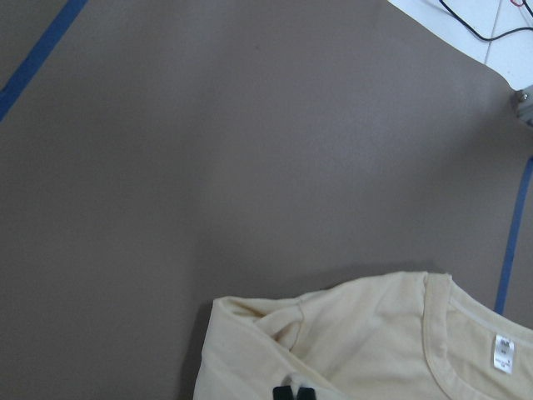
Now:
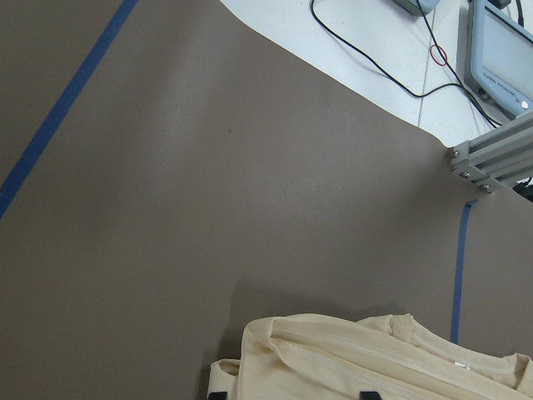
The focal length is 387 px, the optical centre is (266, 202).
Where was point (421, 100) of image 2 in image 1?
[489, 44]
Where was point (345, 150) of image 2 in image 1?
[390, 82]
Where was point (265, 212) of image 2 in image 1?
[288, 142]
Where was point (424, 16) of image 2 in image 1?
out of view
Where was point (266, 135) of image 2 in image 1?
[298, 56]
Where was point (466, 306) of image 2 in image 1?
[518, 273]
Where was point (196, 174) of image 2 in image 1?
[212, 93]
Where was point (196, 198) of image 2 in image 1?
[209, 119]
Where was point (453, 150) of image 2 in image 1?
[521, 93]
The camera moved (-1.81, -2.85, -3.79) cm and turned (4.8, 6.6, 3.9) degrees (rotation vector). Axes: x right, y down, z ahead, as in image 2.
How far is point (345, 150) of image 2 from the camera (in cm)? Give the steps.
Same point in image 1: (390, 82)
Lens distortion: small
Corrected for the turn = (390, 82) rotated by (-4.8, -6.6, -3.9) degrees = (333, 113)
Disparity in y = 113 - 150 = -37 px
Pixels from centre = 113 - 202 = -89 px
Depth = (focal length · move down - pixels from centre · move ahead) / disparity = (387 · (-2.85) - (-89) · (-3.79)) / (-37) = (-1102.95 - 337.31) / (-37) = -1440.26 / (-37) = 38.9 cm
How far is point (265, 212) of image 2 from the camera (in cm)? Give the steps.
Same point in image 1: (288, 142)
Lens distortion: small
Corrected for the turn = (288, 142) rotated by (-4.8, -6.6, -3.9) degrees = (240, 175)
Disparity in y = 175 - 212 = -37 px
Pixels from centre = 175 - 202 = -27 px
Depth = (focal length · move down - pixels from centre · move ahead) / disparity = (387 · (-2.85) - (-27) · (-3.79)) / (-37) = (-1102.95 - 102.33) / (-37) = -1205.28 / (-37) = 32.6 cm
